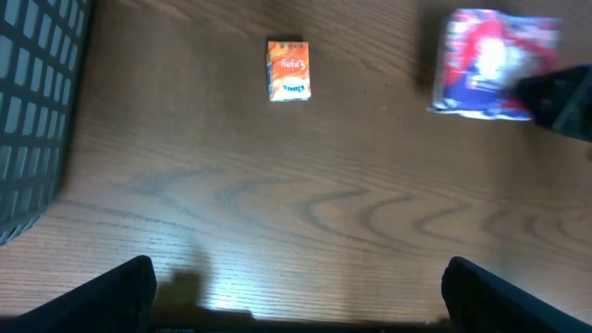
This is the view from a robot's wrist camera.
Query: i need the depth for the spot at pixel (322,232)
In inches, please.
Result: 17.3 inches
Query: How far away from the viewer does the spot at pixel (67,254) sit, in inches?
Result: 14.1 inches
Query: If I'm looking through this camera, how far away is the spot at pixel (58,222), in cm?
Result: 35.6 centimetres
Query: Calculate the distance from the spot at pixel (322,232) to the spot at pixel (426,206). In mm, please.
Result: 181 millimetres
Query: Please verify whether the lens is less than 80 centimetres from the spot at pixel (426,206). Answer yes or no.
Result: yes
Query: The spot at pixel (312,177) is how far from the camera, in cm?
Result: 43.5 centimetres
